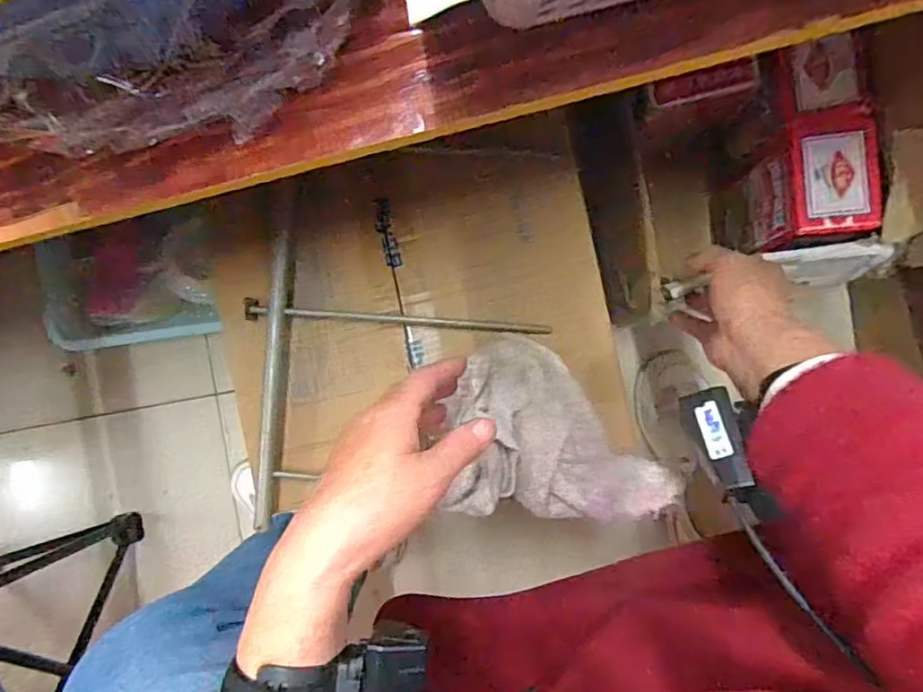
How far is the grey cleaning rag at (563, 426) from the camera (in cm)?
44.7
